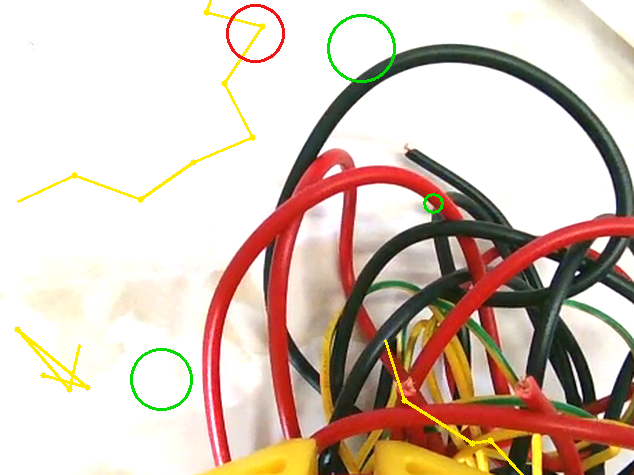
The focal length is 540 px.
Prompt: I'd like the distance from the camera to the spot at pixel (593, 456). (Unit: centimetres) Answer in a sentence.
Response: The spot at pixel (593, 456) sits 10.4 centimetres from the camera.

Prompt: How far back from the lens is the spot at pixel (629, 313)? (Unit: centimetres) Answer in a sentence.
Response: As far as I can tell, the spot at pixel (629, 313) is 16.4 centimetres from the camera.

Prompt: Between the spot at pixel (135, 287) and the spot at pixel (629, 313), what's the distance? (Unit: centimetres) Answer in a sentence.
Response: The 3D distance between the spot at pixel (135, 287) and the spot at pixel (629, 313) comes to 14.5 centimetres.

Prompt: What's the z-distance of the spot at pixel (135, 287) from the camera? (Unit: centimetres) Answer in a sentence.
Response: The spot at pixel (135, 287) sits 11.6 centimetres from the camera.

